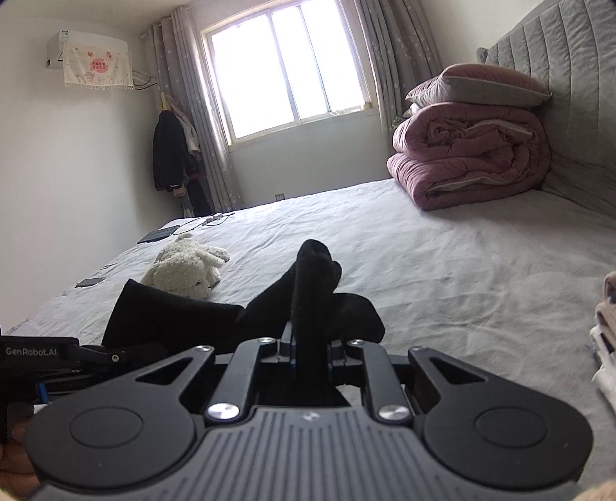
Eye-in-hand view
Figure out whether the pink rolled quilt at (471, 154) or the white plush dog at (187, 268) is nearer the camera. The white plush dog.
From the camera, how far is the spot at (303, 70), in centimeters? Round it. 233cm.
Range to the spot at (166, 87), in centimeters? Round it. 235cm.
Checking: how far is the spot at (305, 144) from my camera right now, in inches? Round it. 97in.
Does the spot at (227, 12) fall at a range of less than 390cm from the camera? Yes.
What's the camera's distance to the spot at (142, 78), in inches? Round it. 86in.
